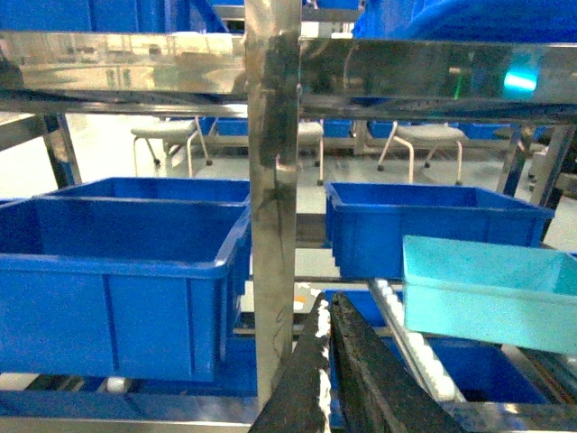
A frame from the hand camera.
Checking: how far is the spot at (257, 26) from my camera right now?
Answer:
Roughly 23.4 centimeters.
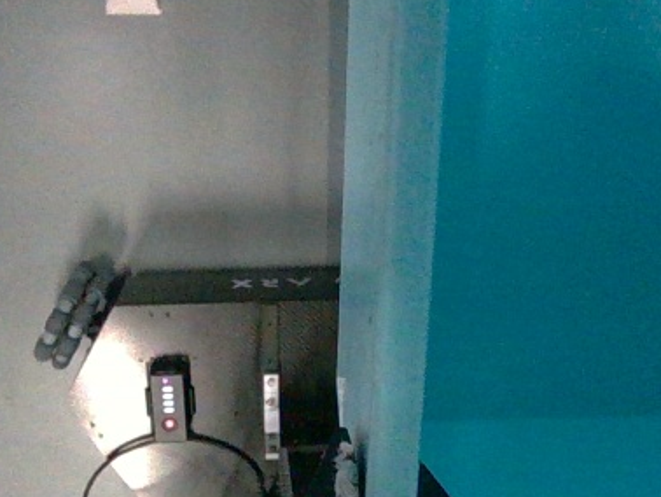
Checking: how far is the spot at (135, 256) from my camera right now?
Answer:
Roughly 98.3 centimeters.
